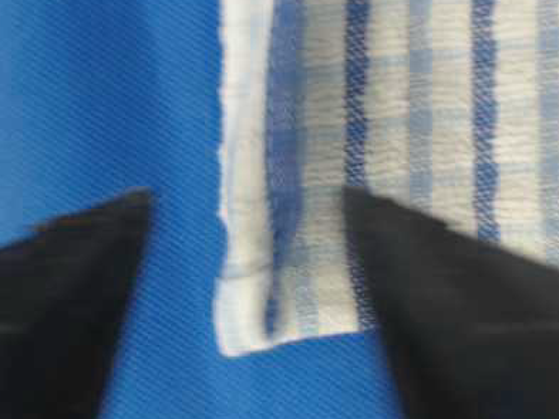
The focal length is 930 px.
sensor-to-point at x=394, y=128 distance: 20.6 centimetres.
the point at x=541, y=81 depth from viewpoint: 20.3 centimetres.
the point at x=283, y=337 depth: 21.1 centimetres.
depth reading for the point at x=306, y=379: 21.1 centimetres.
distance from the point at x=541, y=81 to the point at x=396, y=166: 3.6 centimetres.
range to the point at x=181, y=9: 20.7 centimetres.
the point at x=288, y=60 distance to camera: 20.7 centimetres.
